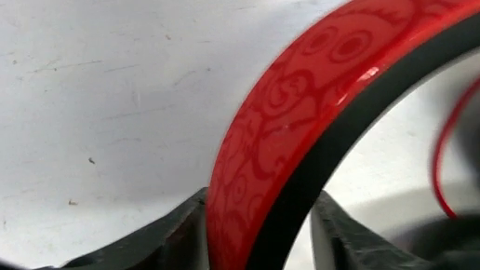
### Sharing only one half of the picture, right or left, which half would mostly show the headphones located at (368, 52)?
Right.

### If the headphones were shoved to the right across the picture, would it head toward the middle or the edge?
The edge.

